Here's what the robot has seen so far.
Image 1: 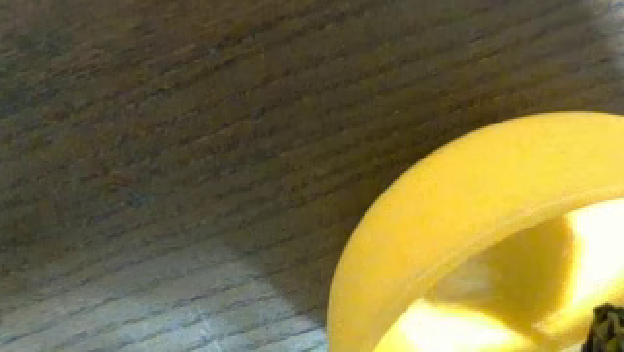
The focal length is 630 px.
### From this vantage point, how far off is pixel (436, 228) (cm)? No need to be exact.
8

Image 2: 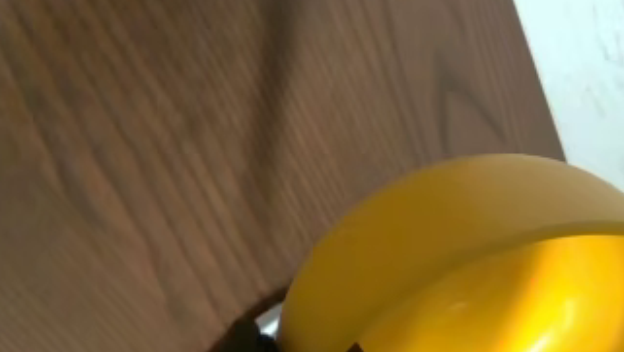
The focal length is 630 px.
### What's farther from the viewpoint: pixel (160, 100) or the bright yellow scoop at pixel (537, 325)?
pixel (160, 100)

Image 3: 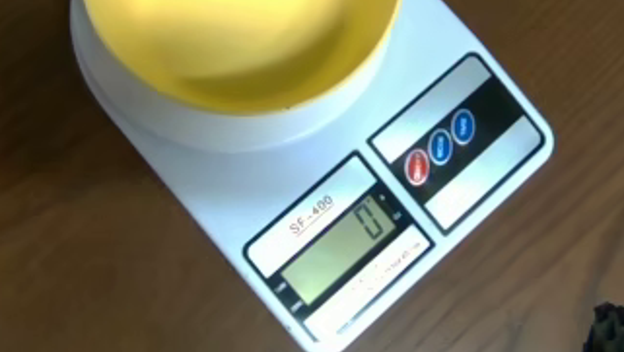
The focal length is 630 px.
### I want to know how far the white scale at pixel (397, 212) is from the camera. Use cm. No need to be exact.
28

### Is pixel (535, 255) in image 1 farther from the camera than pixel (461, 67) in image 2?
No

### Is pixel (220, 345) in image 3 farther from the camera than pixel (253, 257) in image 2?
No

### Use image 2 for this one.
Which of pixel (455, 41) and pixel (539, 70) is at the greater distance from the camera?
pixel (539, 70)

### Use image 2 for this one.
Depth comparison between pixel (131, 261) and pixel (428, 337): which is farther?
pixel (131, 261)

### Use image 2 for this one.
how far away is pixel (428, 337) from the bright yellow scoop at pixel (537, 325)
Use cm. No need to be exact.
2

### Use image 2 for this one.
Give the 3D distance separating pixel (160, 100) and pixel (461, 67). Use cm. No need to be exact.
24

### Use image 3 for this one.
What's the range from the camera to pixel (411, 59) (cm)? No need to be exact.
29

